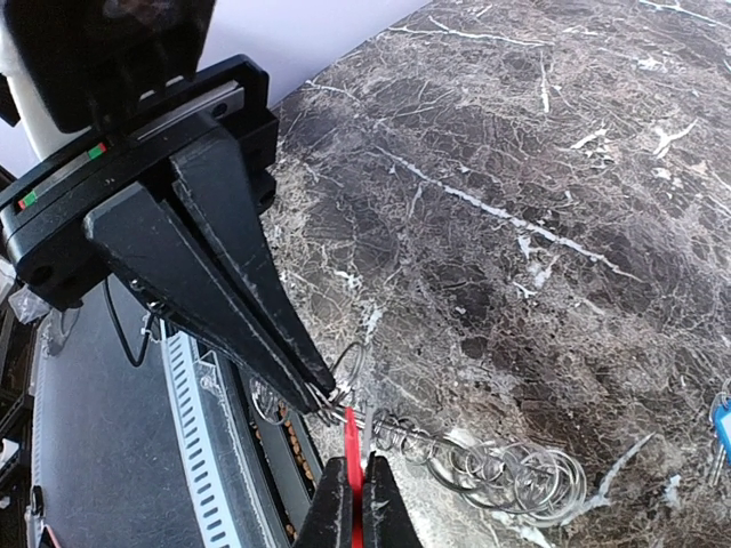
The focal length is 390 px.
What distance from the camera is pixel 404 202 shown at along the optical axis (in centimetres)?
33.2

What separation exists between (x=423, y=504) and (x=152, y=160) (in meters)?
0.221

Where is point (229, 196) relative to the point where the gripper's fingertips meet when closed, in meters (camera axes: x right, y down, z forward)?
(-0.033, -0.072, 0.004)

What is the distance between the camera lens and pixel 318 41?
1.839 feet

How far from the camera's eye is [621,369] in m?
0.188

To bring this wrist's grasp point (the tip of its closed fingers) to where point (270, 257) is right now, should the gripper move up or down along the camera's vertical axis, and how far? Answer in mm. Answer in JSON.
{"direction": "up", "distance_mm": 57}

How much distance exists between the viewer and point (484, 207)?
291 millimetres

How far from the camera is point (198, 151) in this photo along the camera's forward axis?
0.095 m

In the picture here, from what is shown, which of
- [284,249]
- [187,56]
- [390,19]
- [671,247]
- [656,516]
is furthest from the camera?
[390,19]

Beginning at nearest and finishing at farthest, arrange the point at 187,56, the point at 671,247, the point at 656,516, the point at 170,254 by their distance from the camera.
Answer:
the point at 187,56 → the point at 170,254 → the point at 656,516 → the point at 671,247

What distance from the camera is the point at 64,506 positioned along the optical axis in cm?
33.6

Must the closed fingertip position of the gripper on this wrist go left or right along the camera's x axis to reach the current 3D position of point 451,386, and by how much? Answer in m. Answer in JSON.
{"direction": "right", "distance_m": 0.060}

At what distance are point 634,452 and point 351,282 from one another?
237 millimetres

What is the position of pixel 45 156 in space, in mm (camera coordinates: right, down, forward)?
(-87, -33, 83)

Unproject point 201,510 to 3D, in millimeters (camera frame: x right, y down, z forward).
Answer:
(-124, 191, 261)

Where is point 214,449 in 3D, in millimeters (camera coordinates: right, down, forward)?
(-116, 143, 287)

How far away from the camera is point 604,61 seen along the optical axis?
1.010ft

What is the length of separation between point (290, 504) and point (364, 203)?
0.258 meters

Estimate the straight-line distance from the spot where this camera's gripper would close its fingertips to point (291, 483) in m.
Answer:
0.186

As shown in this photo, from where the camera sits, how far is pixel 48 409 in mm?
457

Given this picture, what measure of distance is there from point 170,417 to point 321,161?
31.0 cm

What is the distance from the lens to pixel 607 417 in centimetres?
17.9

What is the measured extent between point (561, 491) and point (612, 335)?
97 mm

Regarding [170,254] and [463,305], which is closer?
[170,254]

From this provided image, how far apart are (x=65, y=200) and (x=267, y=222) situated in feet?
1.085

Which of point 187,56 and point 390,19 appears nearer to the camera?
point 187,56

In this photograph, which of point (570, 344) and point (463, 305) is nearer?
point (570, 344)
